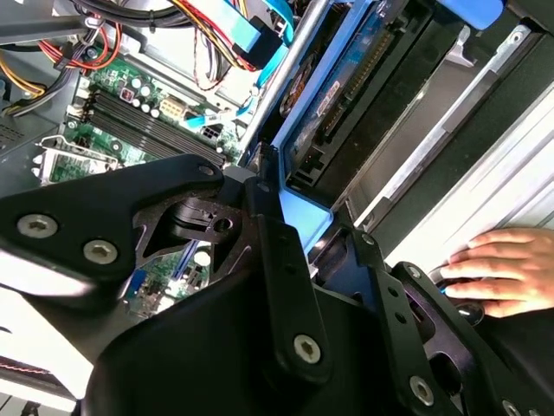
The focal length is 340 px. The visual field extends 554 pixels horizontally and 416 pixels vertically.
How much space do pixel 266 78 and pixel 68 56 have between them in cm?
15.3

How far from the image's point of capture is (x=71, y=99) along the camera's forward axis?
1.058ft

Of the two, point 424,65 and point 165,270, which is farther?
point 165,270

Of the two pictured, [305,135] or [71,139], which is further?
[71,139]

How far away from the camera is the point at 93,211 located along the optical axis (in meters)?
0.073

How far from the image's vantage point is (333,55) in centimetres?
13.9

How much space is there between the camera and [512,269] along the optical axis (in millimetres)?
364

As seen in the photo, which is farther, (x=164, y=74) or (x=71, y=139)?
(x=71, y=139)

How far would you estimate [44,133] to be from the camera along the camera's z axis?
1.046 feet

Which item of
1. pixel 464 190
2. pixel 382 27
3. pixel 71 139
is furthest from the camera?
pixel 464 190

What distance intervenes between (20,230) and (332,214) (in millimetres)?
108

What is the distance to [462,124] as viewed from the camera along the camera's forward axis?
16.0 cm

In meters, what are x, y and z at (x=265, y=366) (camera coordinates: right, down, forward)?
(-0.002, 0.029, 0.063)

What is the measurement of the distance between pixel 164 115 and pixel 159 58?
49mm

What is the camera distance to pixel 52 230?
6.4 cm

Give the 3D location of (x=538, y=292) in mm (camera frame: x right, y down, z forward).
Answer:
(283, 93, 364)

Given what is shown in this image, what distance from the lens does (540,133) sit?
331 mm

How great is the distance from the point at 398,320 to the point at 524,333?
530 millimetres

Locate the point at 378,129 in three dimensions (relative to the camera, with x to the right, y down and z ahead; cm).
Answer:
(4.0, -3.0, 13.3)

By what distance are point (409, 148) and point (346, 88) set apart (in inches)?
2.70

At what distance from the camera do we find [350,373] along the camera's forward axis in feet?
0.233

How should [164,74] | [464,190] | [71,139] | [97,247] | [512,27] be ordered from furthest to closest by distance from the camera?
[464,190], [71,139], [164,74], [512,27], [97,247]

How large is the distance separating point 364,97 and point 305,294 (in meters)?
0.084
